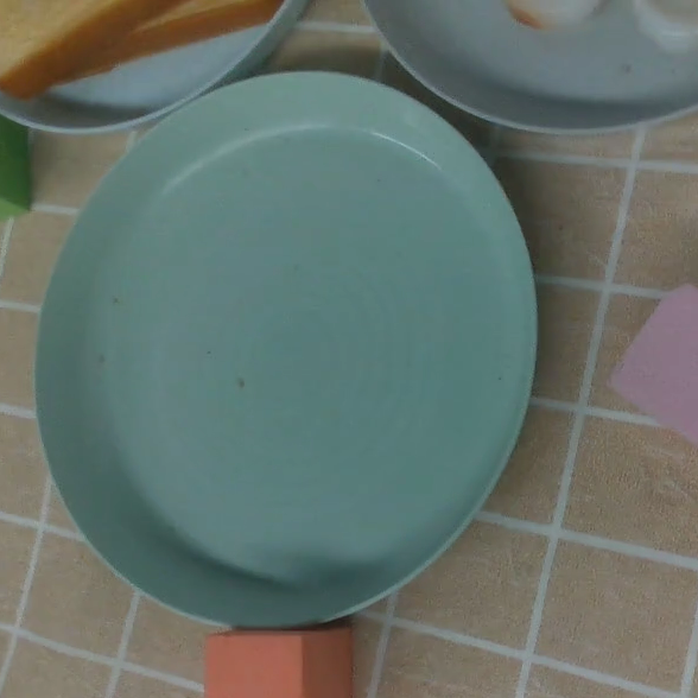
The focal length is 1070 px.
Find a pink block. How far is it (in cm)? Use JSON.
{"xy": [697, 375], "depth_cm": 29.1}
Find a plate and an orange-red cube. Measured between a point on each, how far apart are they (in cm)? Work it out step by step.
Plate: at (286, 342), depth: about 37.3 cm
Orange-red cube: at (275, 668), depth: about 32.4 cm
Gap in the image plane: about 10.3 cm
Depth gap = 37.3 - 32.4 = 4.9 cm
Distance = sqrt(gap in the image plane^2 + depth gap^2) = sqrt(10.3^2 + 4.9^2) = 11.4 cm
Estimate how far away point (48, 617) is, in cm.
39.5
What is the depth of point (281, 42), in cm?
38.7
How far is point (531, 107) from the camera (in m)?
0.342
